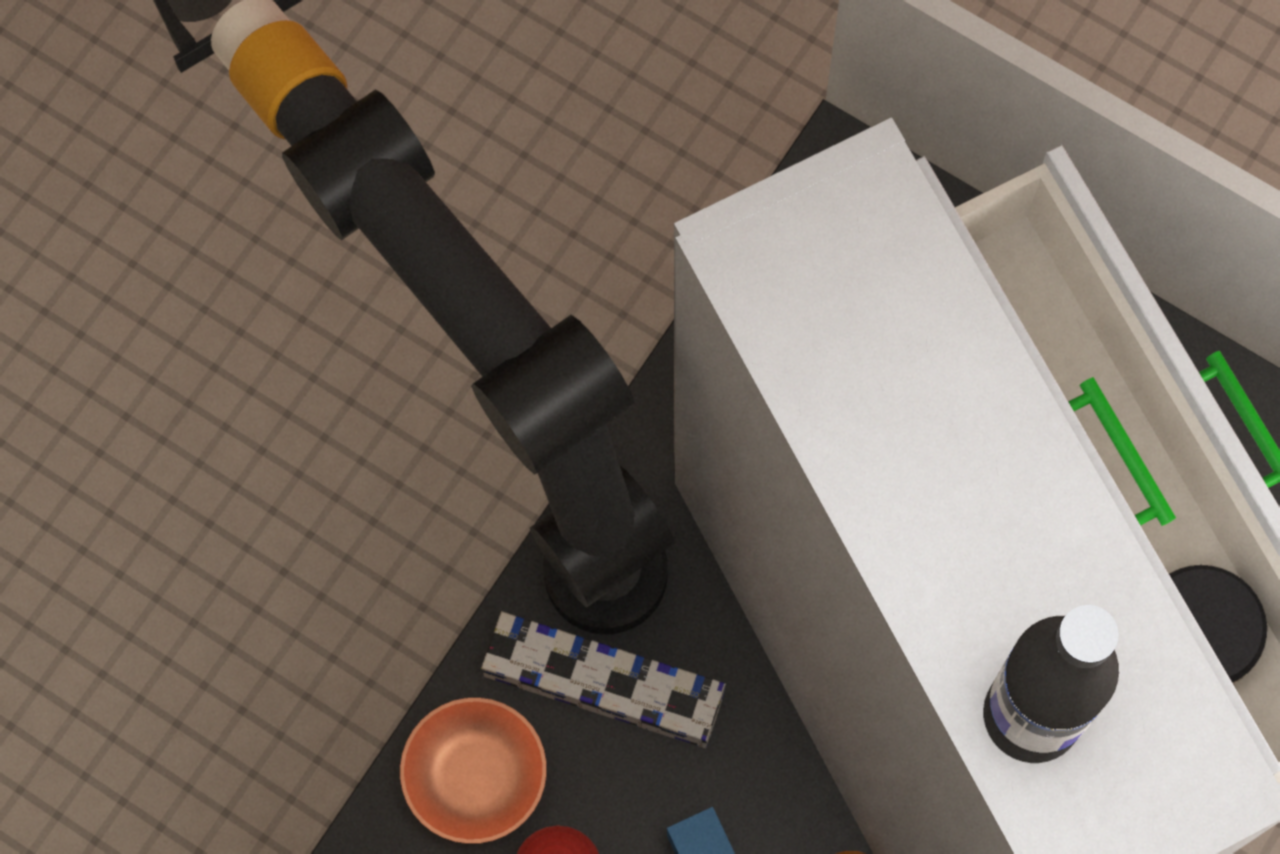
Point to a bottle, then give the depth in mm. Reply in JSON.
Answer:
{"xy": [1053, 684], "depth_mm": 1473}

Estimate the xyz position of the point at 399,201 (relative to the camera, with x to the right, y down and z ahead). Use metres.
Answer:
(-0.174, -0.163, 1.978)

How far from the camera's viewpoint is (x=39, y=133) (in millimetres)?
3158

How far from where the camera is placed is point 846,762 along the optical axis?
2.11m

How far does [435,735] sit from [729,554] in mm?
284

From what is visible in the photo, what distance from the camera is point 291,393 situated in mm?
3067

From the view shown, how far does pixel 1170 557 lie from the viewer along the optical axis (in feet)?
6.23

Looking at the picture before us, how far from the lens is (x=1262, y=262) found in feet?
7.32

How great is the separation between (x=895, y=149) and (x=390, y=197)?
0.42 m

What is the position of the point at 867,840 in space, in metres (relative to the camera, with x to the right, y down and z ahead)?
(0.183, 0.333, 2.207)

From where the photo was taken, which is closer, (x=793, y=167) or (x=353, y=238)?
(x=793, y=167)

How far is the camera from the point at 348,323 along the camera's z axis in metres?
3.09

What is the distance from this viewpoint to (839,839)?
221.4 cm

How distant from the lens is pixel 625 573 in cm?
212.9

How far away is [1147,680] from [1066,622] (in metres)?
0.24

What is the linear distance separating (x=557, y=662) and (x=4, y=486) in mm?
1048

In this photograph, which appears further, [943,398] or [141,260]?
[141,260]

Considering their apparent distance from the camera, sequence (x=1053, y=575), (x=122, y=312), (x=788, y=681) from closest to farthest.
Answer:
(x=1053, y=575) < (x=788, y=681) < (x=122, y=312)
